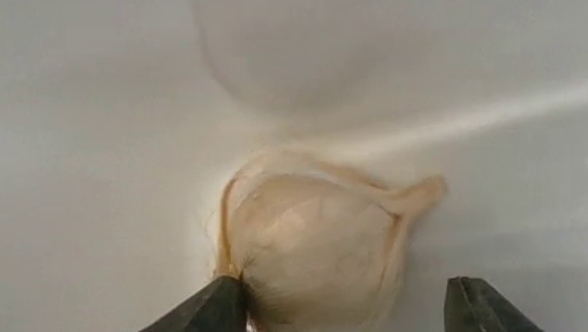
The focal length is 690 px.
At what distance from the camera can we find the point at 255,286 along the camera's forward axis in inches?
6.25

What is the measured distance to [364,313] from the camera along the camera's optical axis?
6.31 inches

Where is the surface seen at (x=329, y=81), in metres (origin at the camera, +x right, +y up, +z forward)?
(0.010, 0.021, 0.178)

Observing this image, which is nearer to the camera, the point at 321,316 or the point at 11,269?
the point at 321,316

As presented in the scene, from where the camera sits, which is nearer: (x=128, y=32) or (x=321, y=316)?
(x=321, y=316)

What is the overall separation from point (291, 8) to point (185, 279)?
0.082 m

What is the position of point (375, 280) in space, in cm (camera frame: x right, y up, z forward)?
(1.9, -2.7, 15.9)

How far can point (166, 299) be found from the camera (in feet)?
0.673

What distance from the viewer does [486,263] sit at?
15.6 centimetres

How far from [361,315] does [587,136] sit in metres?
0.066

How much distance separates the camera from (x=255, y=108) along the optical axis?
0.189m

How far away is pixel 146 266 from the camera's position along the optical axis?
0.209 meters

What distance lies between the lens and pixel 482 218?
15.7cm

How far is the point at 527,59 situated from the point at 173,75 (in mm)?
101

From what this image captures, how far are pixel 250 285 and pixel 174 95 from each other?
7.0 cm

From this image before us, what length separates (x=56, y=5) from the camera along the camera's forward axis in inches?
8.98

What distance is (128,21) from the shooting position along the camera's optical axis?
213 mm

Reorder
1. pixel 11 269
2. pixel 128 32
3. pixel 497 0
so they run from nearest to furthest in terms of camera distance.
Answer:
pixel 497 0, pixel 128 32, pixel 11 269

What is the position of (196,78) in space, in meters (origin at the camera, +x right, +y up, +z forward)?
(-0.026, 0.024, 0.200)

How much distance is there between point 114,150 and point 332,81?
7.6 cm

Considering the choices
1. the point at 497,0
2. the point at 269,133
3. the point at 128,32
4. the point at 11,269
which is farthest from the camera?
the point at 11,269

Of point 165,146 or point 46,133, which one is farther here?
point 46,133
